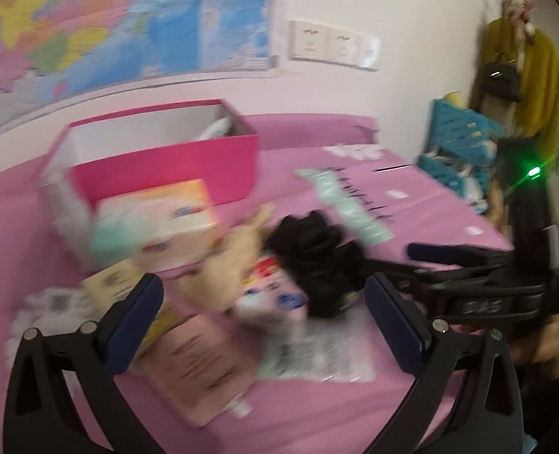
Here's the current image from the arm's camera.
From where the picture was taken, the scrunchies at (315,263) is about 8 in away.
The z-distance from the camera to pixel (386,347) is 7 in.
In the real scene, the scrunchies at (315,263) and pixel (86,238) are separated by 9 in, point to point.
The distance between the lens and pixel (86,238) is 7 in.
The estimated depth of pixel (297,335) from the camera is 7 in.
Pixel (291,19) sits 13 in from the camera.
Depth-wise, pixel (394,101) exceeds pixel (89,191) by 14 in.
